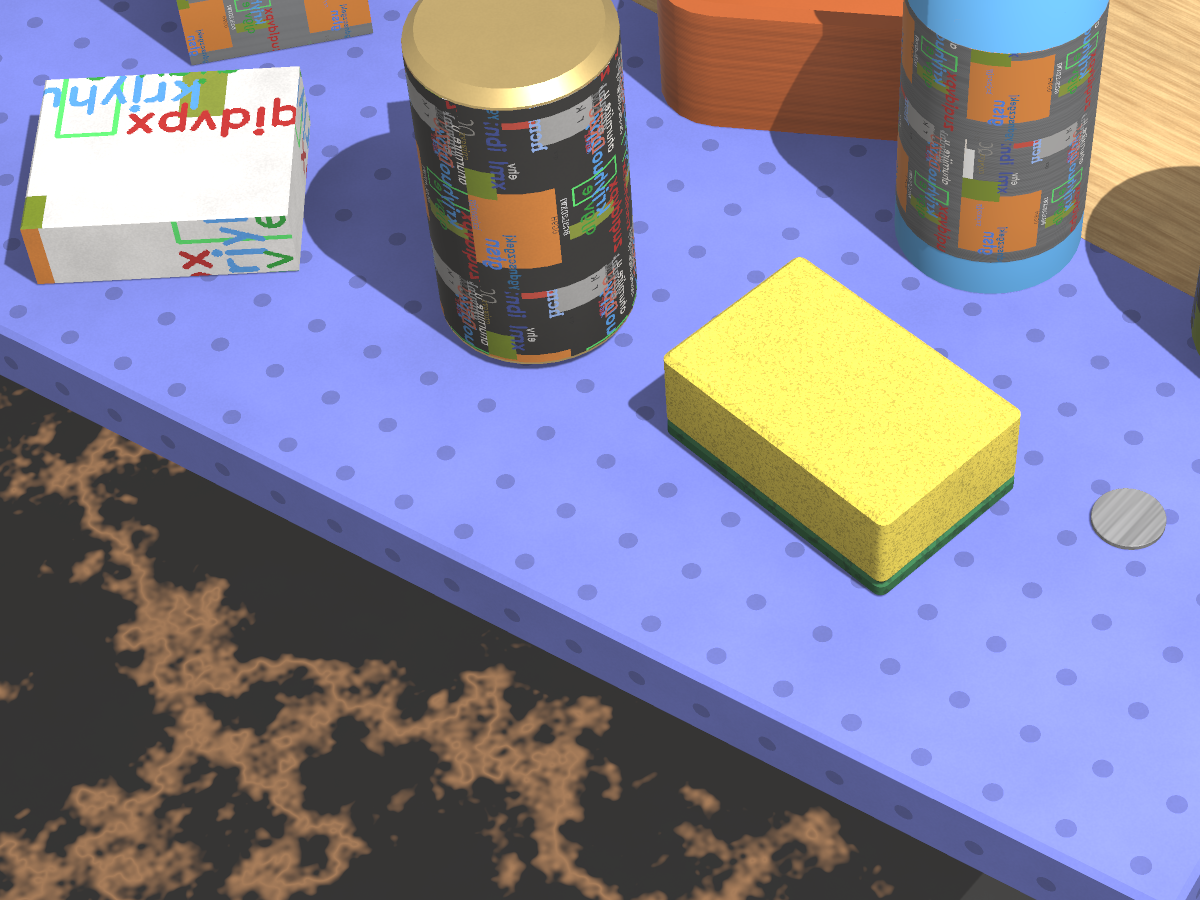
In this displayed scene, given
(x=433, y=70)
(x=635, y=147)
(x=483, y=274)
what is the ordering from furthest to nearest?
(x=635, y=147), (x=483, y=274), (x=433, y=70)

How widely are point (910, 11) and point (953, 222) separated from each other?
0.256ft

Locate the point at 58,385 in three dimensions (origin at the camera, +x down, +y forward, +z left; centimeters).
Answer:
(-2.2, 89.6, 18.4)

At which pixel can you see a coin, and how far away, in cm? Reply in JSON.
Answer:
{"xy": [1128, 518], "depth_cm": 81.2}

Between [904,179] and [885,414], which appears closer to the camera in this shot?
[885,414]

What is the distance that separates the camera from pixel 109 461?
5.596ft

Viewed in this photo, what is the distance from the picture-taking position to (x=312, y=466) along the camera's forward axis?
846mm

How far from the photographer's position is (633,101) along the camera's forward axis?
3.101 ft

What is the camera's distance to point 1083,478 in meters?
0.825

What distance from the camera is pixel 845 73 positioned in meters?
0.904

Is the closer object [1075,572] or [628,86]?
[1075,572]

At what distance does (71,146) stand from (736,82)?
23.0cm

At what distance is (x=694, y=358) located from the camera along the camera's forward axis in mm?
816

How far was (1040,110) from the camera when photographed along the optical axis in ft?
2.671

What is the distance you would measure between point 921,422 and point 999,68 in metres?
0.110

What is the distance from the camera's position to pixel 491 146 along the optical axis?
0.788 meters

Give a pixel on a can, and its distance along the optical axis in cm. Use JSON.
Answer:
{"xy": [524, 171], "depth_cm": 79.5}

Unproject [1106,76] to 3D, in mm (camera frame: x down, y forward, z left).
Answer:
(-133, 939, -180)

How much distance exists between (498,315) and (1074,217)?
0.630ft
